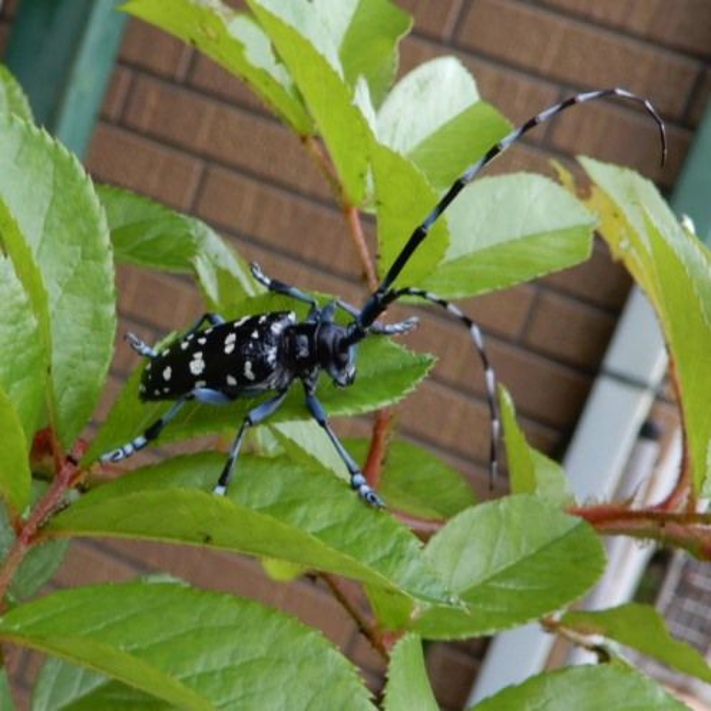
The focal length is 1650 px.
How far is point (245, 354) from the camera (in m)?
0.229
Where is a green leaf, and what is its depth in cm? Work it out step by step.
Location: (257, 519)
Edges: (68, 508), (420, 548)
Size in pixels = √((420 − 68)² + (548 − 508)²) = 354 px
Physical size ≈ 3.9 cm
Depth = focal length × physical size ÷ size in pixels = 1650 × 3.9 ÷ 354 = 18.2 cm
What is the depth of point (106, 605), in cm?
18.8
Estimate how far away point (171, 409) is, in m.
0.211
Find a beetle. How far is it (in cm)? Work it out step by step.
Location: (311, 337)
Edges: (105, 462), (664, 131)
Size in pixels = √((664 − 105)² + (462 − 131)²) = 650 px
Physical size ≈ 9.0 cm
Depth = focal length × physical size ÷ size in pixels = 1650 × 9.0 ÷ 650 = 22.8 cm
